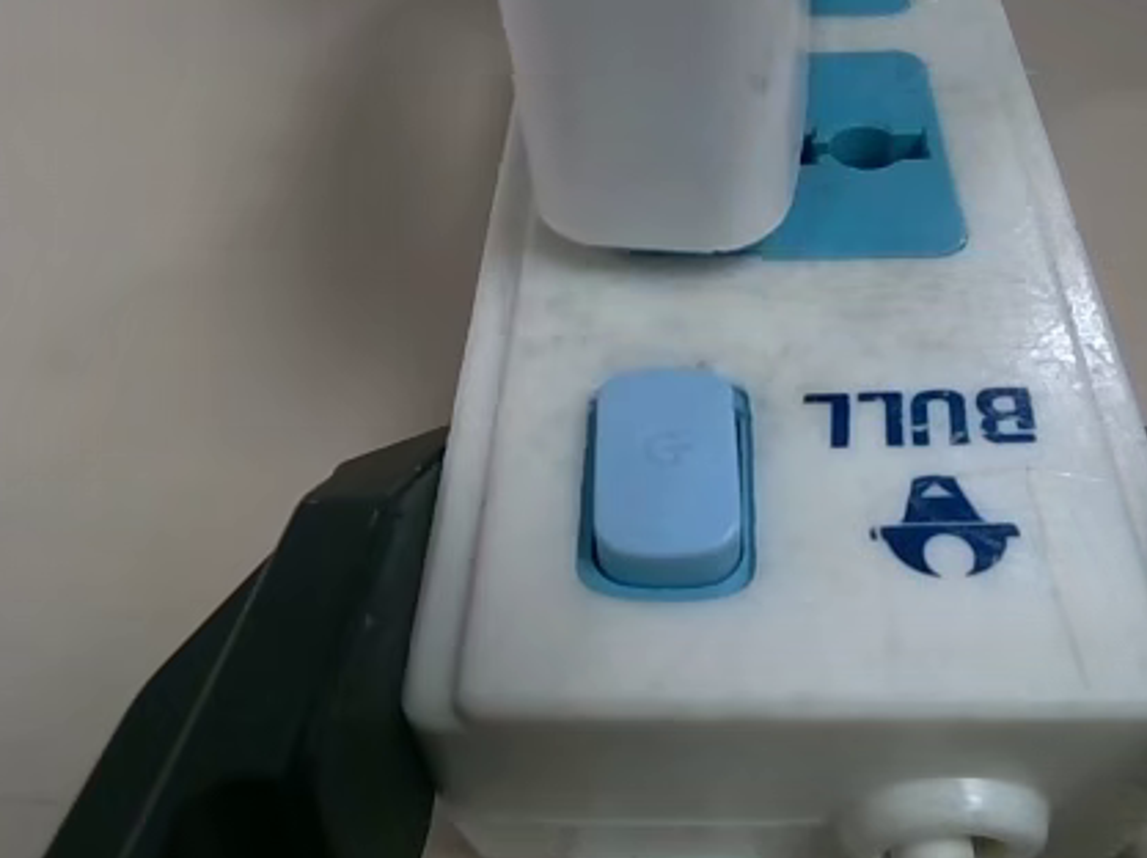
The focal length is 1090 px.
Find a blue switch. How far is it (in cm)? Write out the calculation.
Position in the image: (664, 477)
Endpoints: (592, 478), (741, 478)
Span in pixels = 741 - 592 = 149 px
Physical span ≈ 1.1 cm
Distance = focal length × physical span / span in pixels = 1090 × 1.1 / 149 = 8.0 cm
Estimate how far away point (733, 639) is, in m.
0.075
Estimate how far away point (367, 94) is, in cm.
16.7
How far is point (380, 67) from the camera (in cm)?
17.1
